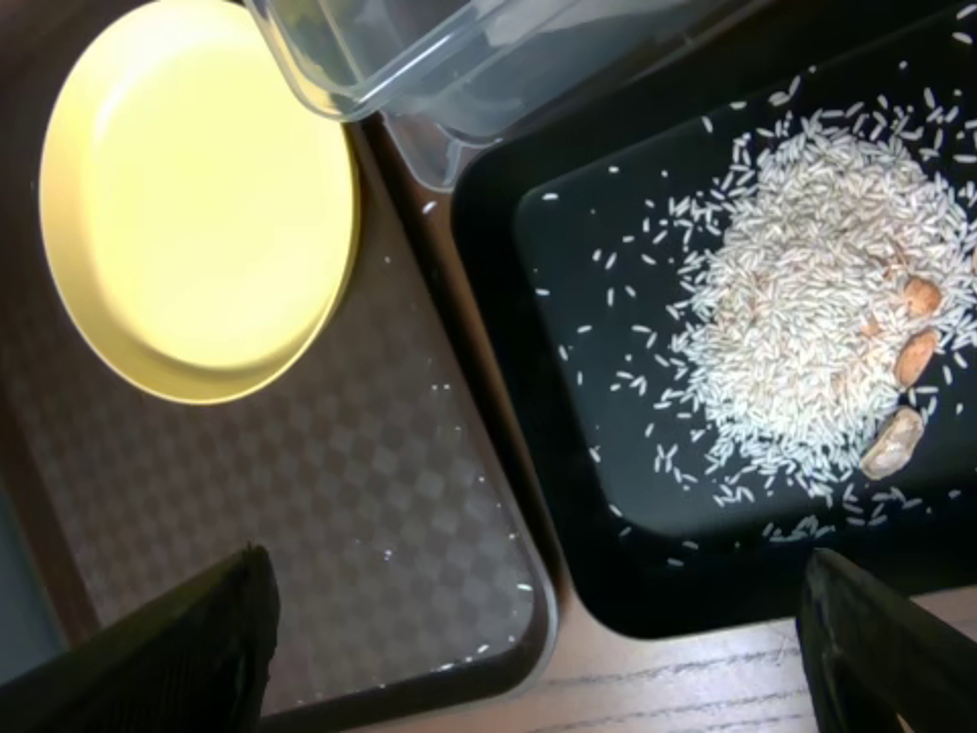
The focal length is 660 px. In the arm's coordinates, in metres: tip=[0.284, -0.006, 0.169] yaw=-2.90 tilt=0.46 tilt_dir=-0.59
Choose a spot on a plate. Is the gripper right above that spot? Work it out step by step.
Plate: pixel (200, 194)
Where the gripper would land: (673, 410)
Gap right in the image ≈ -0.228 m
Gap up in the image ≈ 0.094 m
Image right, in the arm's axes = (cos(yaw), sin(yaw)) = (cos(-2.90), sin(-2.90)) = (-0.971, -0.239)
Image up, in the arm's axes = (-sin(yaw), cos(yaw)) = (0.239, -0.971)
Move = gap right * image right + gap up * image up = -0.228 * (-0.971, -0.239) + 0.094 * (0.239, -0.971) = (0.244, -0.037) m
New position = tip + move = (0.284, -0.006) + (0.244, -0.037) = (0.528, -0.043) m
Distance to move = sqrt(0.244^2 + (-0.037)^2) = 0.247 m
Lined up (within 0.02 m)? 0.247 >= 0.02, so no
